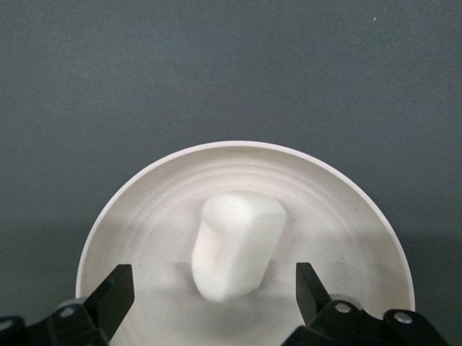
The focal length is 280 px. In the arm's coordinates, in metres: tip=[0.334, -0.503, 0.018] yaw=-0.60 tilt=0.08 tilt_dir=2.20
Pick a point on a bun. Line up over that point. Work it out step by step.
Bun: at (237, 246)
Where the gripper would land: (218, 272)
Error right in the image ~ 0.012 m
Error up in the image ~ 0.018 m
Image right, in the arm's axes = (cos(yaw), sin(yaw)) = (cos(-0.60), sin(-0.60)) = (0.825, -0.565)
Image up, in the arm's axes = (-sin(yaw), cos(yaw)) = (0.565, 0.825)
Move = error right * image right + error up * image up = 0.012 * (0.825, -0.565) + 0.018 * (0.565, 0.825) = (0.020, 0.008) m
Target = tip + move = (0.334, -0.503) + (0.020, 0.008) = (0.354, -0.495) m
Length of the move = sqrt(0.020**2 + 0.008**2) = 0.022 m
Already lined up (within 0.02 m)? 0.022 >= 0.02, so no
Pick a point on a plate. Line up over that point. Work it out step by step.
Plate: at (144, 210)
Where the gripper would land: (218, 272)
Error right in the image ~ -0.047 m
Error up in the image ~ 0.040 m
Image right, in the arm's axes = (cos(yaw), sin(yaw)) = (cos(-0.60), sin(-0.60)) = (0.825, -0.565)
Image up, in the arm's axes = (-sin(yaw), cos(yaw)) = (0.565, 0.825)
Move = error right * image right + error up * image up = -0.047 * (0.825, -0.565) + 0.040 * (0.565, 0.825) = (-0.016, 0.060) m
Target = tip + move = (0.334, -0.503) + (-0.016, 0.060) = (0.318, -0.443) m
Length of the move = sqrt((-0.016)**2 + 0.060**2) = 0.062 m
Already lined up (within 0.02 m)? 0.062 >= 0.02, so no
